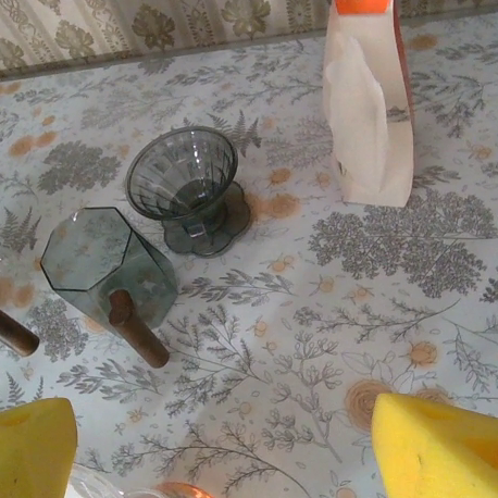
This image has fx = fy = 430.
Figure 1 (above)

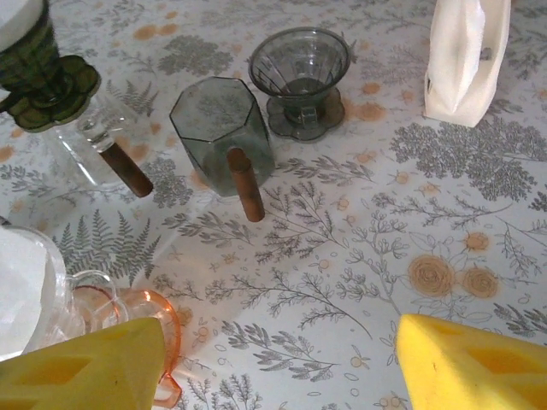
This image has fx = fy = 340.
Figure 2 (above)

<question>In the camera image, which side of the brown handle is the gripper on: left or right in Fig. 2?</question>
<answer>right</answer>
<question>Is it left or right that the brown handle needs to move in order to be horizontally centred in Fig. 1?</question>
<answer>right</answer>
